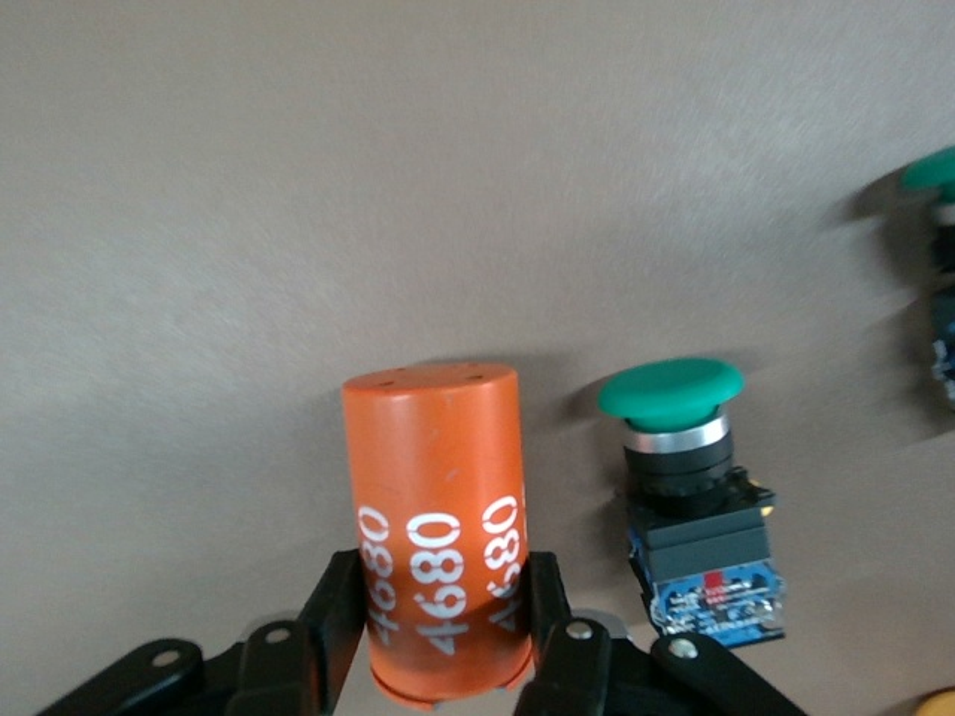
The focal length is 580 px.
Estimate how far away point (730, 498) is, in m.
0.15
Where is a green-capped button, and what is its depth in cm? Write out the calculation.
Location: (667, 396)
Edges: (602, 408), (743, 382)
Size in pixels = sqrt((743 - 602)**2 + (408 - 382)**2) = 143 px
True size ~ 3.9 cm
Distance from the camera = focal length * true size / size in pixels = 580 * 3.9 / 143 = 15.8 cm
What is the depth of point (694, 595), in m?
0.15
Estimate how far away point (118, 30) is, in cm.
16.9
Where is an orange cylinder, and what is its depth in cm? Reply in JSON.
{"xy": [433, 431], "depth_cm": 12.9}
